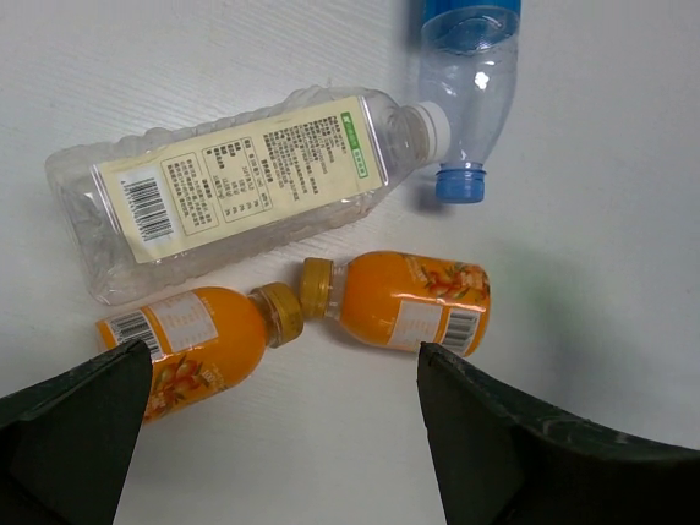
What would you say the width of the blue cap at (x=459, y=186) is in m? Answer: 0.031m.
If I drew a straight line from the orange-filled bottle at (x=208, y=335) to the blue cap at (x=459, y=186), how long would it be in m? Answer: 0.192m.
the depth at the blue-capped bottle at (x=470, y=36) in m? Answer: 0.304m.
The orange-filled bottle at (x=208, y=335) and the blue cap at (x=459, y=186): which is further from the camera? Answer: The blue cap.
